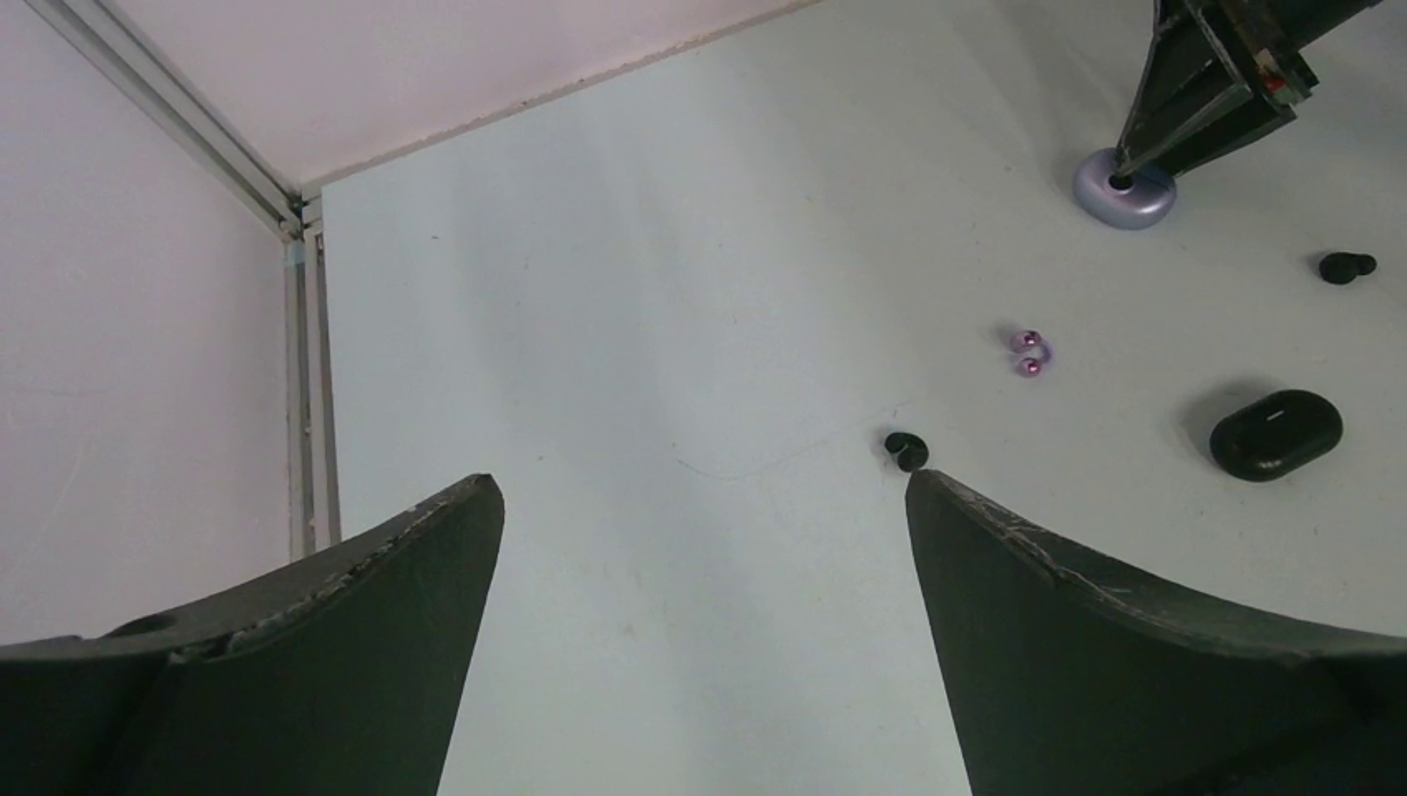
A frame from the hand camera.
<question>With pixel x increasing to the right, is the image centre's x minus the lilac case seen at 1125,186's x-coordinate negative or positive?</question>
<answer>negative</answer>
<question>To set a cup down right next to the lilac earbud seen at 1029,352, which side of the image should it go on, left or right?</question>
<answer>right</answer>
